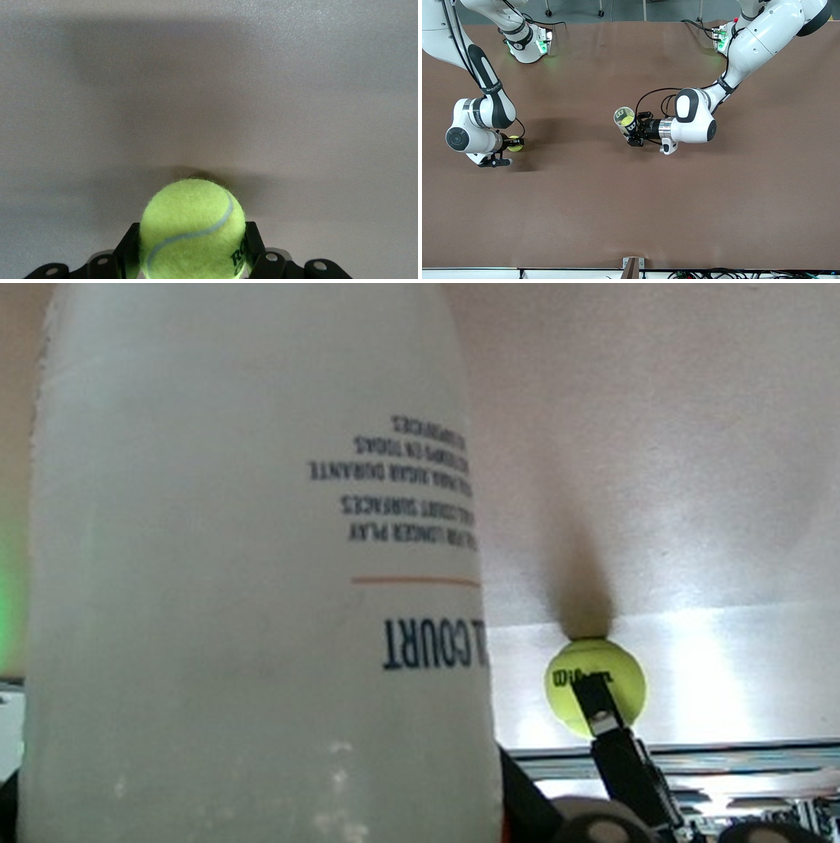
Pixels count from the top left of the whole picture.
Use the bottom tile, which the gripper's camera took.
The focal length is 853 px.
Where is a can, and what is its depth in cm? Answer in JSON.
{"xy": [250, 587], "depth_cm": 10.4}
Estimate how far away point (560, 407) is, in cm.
28.0
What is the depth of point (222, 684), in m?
0.101
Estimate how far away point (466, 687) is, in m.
0.114
